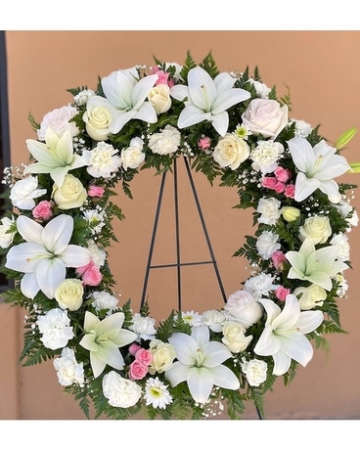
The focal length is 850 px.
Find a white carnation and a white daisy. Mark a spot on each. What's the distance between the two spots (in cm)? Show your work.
White carnation: pixel (55, 329), depth ≈ 145.5 cm
White daisy: pixel (157, 393), depth ≈ 145.0 cm
Gap across the image ≈ 20.5 cm
Depth gap = 145.5 - 145.0 = 0.5 cm
Straight-line distance = sqrt(gap across the image^2 + depth gap^2) = sqrt(20.5^2 + 0.5^2) = 20.5 cm
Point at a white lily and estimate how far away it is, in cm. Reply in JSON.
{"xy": [45, 254], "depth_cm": 150.7}
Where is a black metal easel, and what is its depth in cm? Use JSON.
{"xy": [178, 256], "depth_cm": 168.4}
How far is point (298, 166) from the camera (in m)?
1.54
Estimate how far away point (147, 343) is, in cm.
152.4
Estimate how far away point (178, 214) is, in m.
2.23
